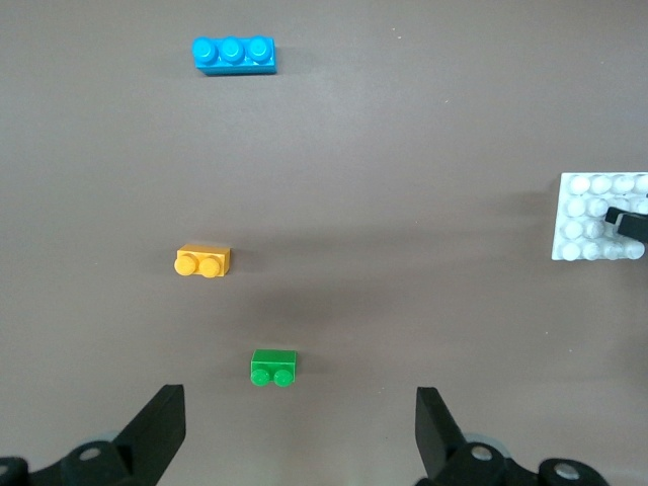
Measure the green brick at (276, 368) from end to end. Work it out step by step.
Physical span ≈ 6.2 cm
Endpoints: (251, 368), (295, 368)
Span in the image = 295 − 251 = 44 px
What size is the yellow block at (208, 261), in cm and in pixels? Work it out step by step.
Physical span ≈ 6.7 cm
Endpoints: (176, 259), (229, 263)
Span in the image = √((229 − 176)² + (263 − 259)²) = 53 px
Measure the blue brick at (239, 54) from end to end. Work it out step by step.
Physical span ≈ 9.2 cm
Endpoints: (195, 56), (274, 54)
Span in the image = √((274 − 195)² + (56 − 54)²) = 79 px
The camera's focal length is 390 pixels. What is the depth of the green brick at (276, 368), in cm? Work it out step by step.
Distance = focal length × physical span ÷ span in the image = 390 × 6.2 ÷ 44 = 55.0 cm
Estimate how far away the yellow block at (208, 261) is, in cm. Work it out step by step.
Distance = focal length × physical span ÷ span in the image = 390 × 6.7 ÷ 53 = 49.3 cm
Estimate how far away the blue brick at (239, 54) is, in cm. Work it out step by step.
Distance = focal length × physical span ÷ span in the image = 390 × 9.2 ÷ 79 = 45.4 cm
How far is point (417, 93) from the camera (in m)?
0.517
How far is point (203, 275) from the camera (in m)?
0.564
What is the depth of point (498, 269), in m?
0.579
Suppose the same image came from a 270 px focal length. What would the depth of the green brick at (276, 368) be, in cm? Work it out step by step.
Distance = focal length × physical span ÷ span in the image = 270 × 6.2 ÷ 44 = 38.0 cm
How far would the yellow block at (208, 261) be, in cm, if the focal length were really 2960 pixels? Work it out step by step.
Distance = focal length × physical span ÷ span in the image = 2960 × 6.7 ÷ 53 = 374.2 cm
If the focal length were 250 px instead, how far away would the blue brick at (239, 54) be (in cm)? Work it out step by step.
Distance = focal length × physical span ÷ span in the image = 250 × 9.2 ÷ 79 = 29.1 cm
